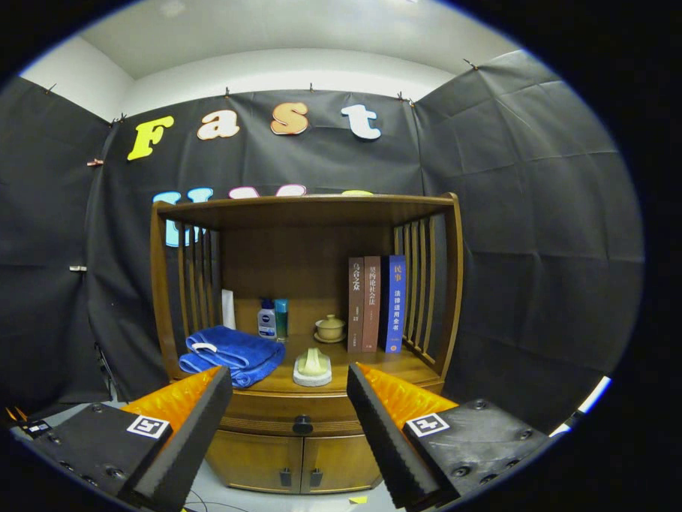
1. the drawer seen at (286, 415) further than 0.26 metres from cam
yes
2. Measure how much further back the bench seen at (399, 370) is relative to the folded blue towel seen at (233, 355). (Unit: meters)
0.063 metres
3. How far is the wooden cabinet seen at (304, 340) from me, looking through this camera (meters)?
0.653 metres
4. Based on this photo, what's the distance between the drawer seen at (286, 415) and the folded blue towel seen at (233, 355) (meters)?
0.169 metres
